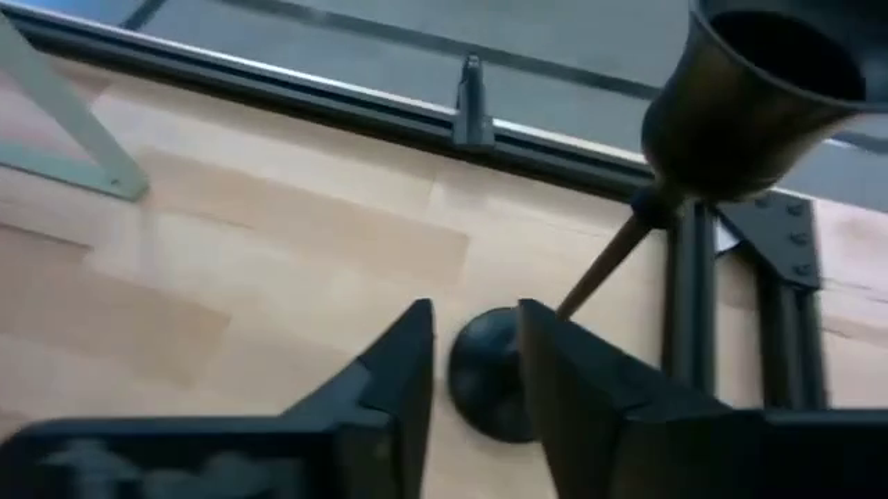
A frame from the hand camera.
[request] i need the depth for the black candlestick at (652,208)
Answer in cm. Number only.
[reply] 9.1
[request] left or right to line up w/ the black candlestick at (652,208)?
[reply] right
